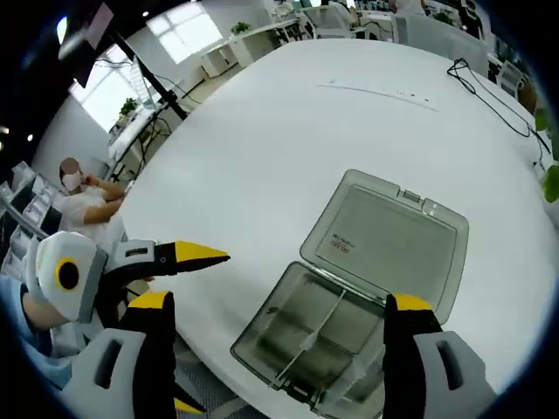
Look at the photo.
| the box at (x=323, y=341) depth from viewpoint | 15 centimetres |
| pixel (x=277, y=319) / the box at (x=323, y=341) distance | 6 centimetres |
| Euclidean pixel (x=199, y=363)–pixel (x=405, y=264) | 29 centimetres |
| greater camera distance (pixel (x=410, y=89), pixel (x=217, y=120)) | Pixel (x=217, y=120) |
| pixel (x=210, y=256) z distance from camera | 14 centimetres |
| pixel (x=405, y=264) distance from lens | 14 centimetres |
